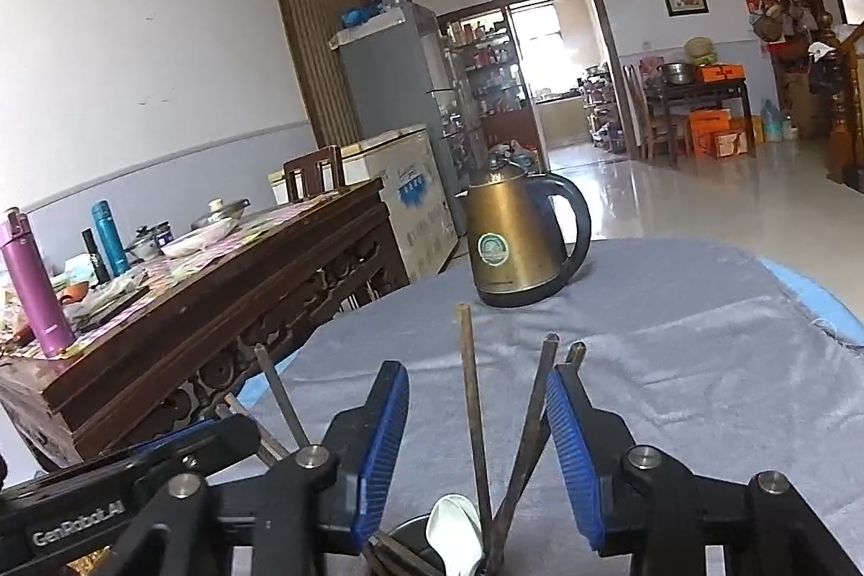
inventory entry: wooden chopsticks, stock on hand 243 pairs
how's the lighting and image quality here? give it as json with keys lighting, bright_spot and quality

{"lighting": "indoor daylight", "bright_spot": "window in the far room is overexposed", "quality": "a bit soft but clear enough to make things out"}

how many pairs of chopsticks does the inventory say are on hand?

the inventory lists 243 pairs on hand.

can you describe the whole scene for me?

a gripper with blue pads reaches over a table covered in a grey cloth, with a holder of sticks and a white spoon between its fingers and a gold and black kettle further back. a carved wooden table with bottles and dishes stands on the left. behind it are a fridge, shelves and a doorway into a bright room.

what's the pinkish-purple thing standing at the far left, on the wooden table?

a tall bottle or thermos

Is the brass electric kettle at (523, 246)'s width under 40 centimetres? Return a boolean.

True

